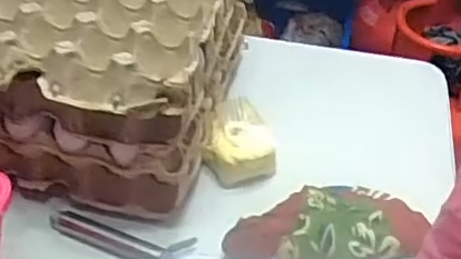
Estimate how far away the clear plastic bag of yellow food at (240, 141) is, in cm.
68.3
